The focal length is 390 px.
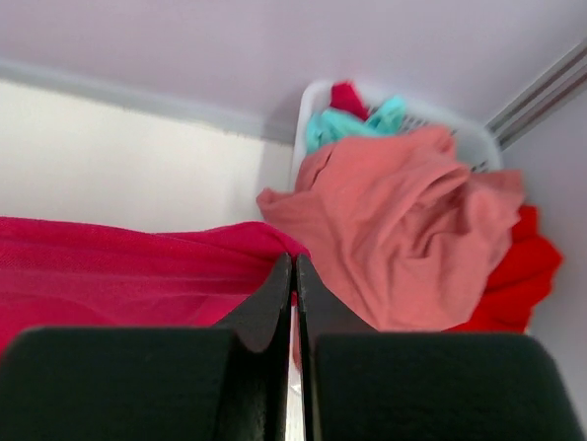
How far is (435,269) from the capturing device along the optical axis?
344 millimetres

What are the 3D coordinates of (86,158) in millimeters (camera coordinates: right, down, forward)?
(-245, -73, 457)

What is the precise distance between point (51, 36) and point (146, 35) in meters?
0.115

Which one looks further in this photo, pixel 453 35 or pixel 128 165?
pixel 128 165

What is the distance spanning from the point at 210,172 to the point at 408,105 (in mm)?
262

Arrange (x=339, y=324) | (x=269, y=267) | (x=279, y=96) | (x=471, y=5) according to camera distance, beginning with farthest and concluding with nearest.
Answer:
(x=279, y=96)
(x=471, y=5)
(x=269, y=267)
(x=339, y=324)

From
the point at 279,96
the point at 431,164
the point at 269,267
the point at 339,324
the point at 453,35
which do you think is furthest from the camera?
the point at 279,96

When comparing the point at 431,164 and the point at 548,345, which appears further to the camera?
the point at 548,345

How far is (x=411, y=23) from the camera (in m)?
0.384

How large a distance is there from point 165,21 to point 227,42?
0.067 metres

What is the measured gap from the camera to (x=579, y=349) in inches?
14.05

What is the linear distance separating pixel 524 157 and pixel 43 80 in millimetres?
611

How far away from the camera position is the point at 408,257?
32.8 centimetres

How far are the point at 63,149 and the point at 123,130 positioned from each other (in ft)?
0.233

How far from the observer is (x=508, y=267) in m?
0.365

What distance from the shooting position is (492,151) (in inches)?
19.28

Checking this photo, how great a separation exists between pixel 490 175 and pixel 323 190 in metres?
0.259

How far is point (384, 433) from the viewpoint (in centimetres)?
2.9

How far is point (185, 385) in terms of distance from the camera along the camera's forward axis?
0.031 m

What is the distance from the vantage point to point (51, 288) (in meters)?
0.158

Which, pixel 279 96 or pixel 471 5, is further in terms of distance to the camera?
pixel 279 96

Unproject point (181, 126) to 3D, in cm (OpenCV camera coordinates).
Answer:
(-14.6, -12.2, 50.4)

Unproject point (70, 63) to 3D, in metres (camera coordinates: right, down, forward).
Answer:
(-0.275, -0.194, 0.475)
